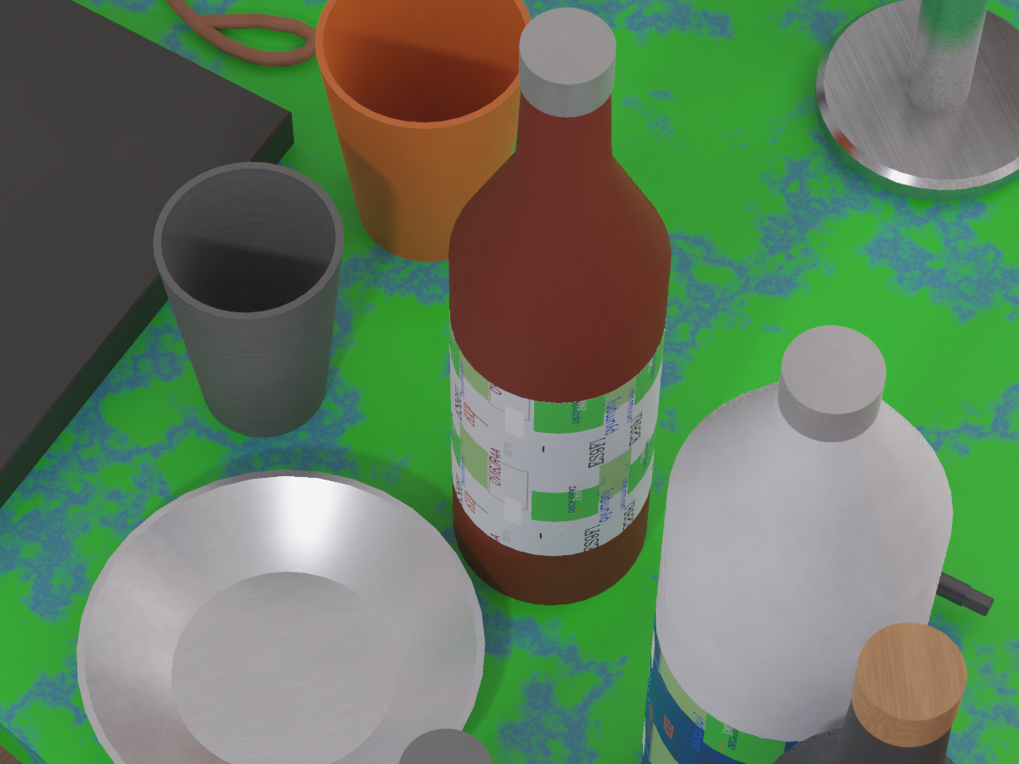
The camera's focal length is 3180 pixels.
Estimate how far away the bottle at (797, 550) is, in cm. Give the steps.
True size ≈ 8.6 cm
Endpoints: (663, 537), (942, 565)
Apparent size = √((942 - 663)² + (565 - 537)²) = 280 px
Distance from the camera = focal length · true size / apparent size = 3180 · 8.6 / 280 = 97.7 cm
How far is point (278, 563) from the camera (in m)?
1.223
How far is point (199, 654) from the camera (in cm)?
120.4
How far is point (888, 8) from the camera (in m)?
1.356
